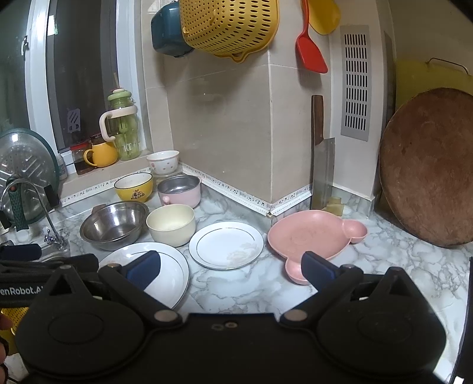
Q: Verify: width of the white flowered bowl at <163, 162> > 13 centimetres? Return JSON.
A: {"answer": false}
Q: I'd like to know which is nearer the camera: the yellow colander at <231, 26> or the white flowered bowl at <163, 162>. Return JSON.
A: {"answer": "yellow colander"}
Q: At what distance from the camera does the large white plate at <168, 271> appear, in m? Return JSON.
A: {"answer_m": 0.390}
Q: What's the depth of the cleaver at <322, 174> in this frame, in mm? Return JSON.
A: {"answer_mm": 529}
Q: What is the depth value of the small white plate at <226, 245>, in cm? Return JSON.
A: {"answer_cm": 47.0}
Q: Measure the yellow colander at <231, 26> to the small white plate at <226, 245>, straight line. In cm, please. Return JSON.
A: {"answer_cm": 42.6}
